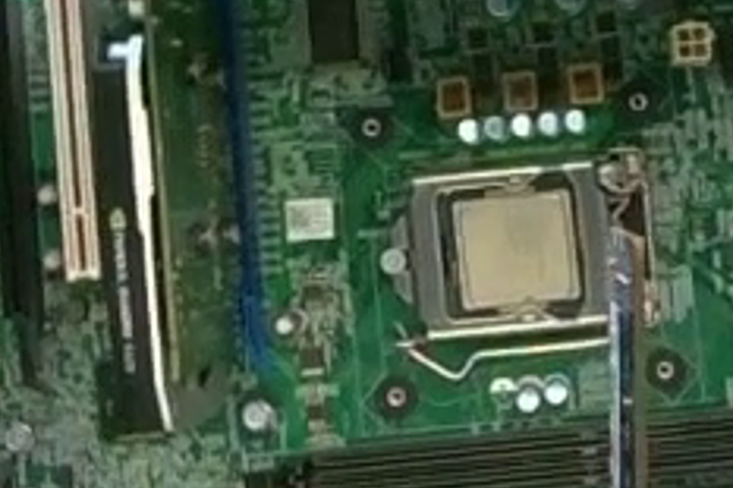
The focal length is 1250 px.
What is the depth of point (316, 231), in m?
0.35
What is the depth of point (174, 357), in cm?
27.4
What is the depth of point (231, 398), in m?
0.34
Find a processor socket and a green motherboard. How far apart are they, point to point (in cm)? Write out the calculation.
Processor socket: pixel (508, 244), depth ≈ 34.2 cm
Green motherboard: pixel (303, 143), depth ≈ 34.8 cm
Offset in the image plane ≈ 6.3 cm
Depth offset = 34.8 − 34.2 = 0.6 cm
Distance = √(offset in the image plane² + depth offset²) = √(6.3² + 0.6²) = 6.3 cm
